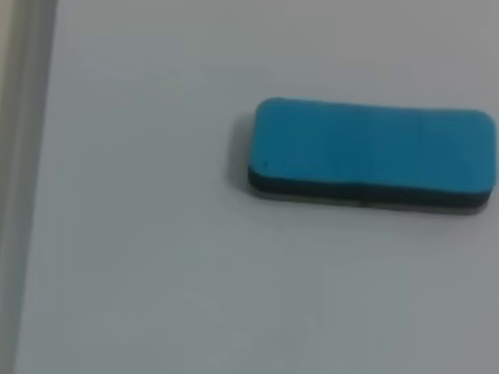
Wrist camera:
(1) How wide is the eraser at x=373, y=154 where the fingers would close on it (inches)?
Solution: Around 1.7 in.
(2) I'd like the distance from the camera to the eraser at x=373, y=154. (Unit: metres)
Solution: Around 0.406 m.
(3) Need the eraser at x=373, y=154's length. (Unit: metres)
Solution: Around 0.101 m.
